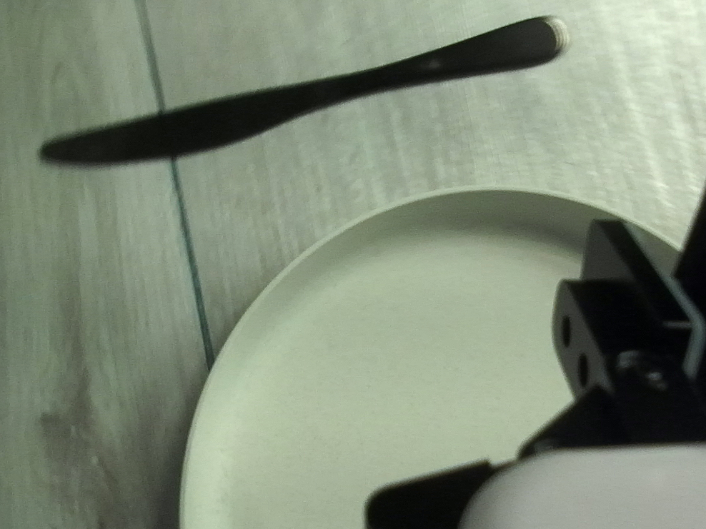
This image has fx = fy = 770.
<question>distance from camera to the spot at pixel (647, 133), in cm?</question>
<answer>The spot at pixel (647, 133) sits about 35.5 cm away.</answer>
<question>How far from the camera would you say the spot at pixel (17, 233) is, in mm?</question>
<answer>About 332 mm from the camera.</answer>
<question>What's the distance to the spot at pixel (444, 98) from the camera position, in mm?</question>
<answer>Roughly 353 mm from the viewpoint.</answer>
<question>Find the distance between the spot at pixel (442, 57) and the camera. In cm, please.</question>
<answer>Its depth is about 35.5 cm.</answer>
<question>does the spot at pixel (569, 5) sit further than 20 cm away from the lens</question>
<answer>yes</answer>
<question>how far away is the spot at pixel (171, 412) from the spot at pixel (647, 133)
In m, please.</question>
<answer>It comes to 0.247 m.</answer>
